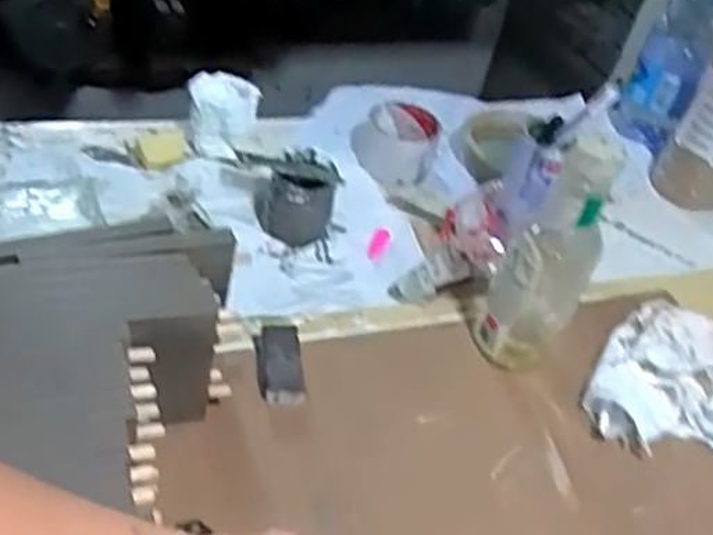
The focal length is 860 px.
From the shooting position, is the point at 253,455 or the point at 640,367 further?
the point at 640,367

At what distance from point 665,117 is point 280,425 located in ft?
2.31

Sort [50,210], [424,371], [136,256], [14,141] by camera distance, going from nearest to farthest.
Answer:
[136,256], [50,210], [424,371], [14,141]

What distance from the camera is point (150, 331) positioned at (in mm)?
555

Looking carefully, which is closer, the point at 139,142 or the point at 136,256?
the point at 136,256

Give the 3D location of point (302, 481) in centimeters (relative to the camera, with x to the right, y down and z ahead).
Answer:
(-3.9, 15.5, 60.7)

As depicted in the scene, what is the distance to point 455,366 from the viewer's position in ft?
2.42

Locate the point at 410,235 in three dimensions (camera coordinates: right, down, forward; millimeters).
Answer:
(52, -29, 866)

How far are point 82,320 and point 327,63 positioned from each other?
1447mm

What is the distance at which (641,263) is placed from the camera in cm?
95.1

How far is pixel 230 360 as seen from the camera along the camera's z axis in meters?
0.69

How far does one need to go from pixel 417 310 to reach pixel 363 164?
0.840ft

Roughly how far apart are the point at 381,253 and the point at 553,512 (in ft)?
1.01

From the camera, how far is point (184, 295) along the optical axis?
22.41 inches

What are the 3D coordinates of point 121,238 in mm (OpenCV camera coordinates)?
(-165, -20, 597)

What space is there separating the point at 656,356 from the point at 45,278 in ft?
1.67

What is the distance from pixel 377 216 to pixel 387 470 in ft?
1.10

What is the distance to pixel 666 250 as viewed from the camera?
96.1 cm

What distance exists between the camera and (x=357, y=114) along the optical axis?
102.7 centimetres

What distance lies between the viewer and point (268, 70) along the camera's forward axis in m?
1.84

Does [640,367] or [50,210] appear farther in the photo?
[640,367]

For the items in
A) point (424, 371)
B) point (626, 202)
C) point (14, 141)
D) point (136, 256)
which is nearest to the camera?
point (136, 256)

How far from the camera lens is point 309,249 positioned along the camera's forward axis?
0.83 metres
